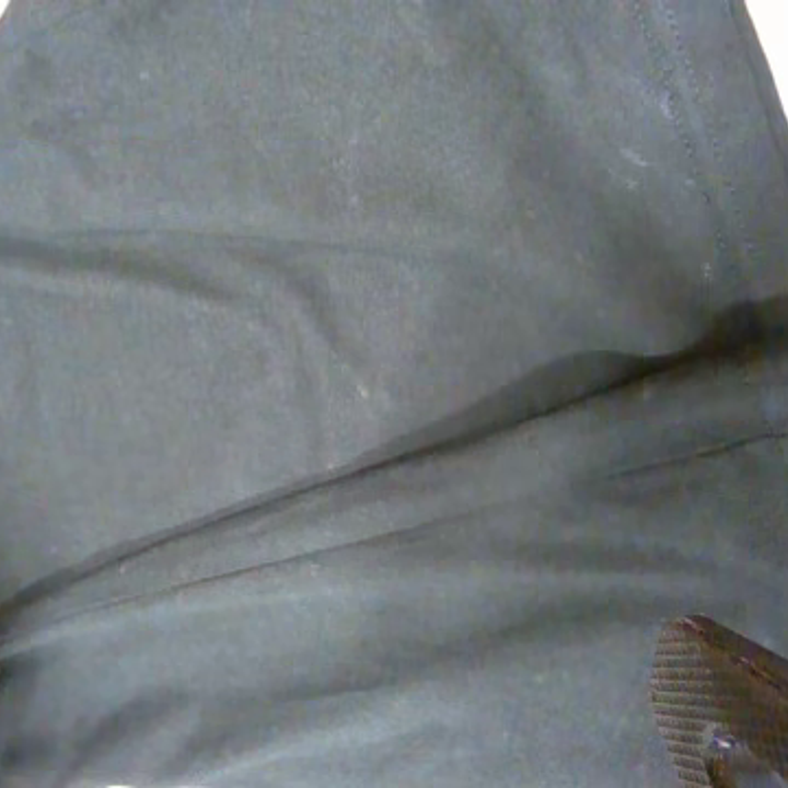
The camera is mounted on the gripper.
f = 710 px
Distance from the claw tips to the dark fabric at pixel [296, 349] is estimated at 16.1 cm.
